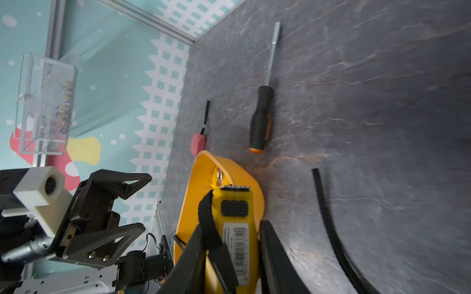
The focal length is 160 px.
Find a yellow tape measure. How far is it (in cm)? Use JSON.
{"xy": [235, 211], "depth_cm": 8.5}
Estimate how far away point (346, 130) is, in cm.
17.2
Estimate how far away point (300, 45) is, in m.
0.23
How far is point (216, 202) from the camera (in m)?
0.09
